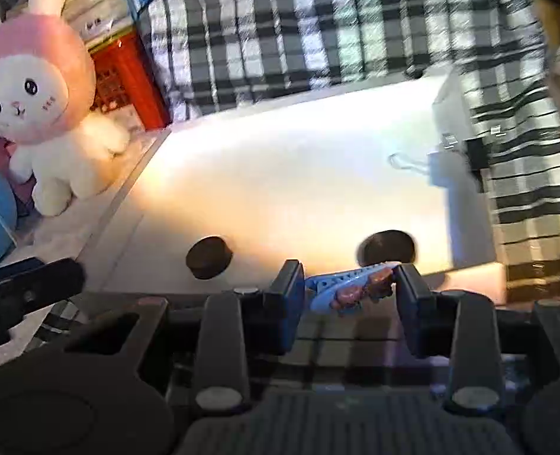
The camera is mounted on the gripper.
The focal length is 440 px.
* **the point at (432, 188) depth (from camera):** 294 mm
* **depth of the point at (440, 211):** 275 mm
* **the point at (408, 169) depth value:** 319 mm
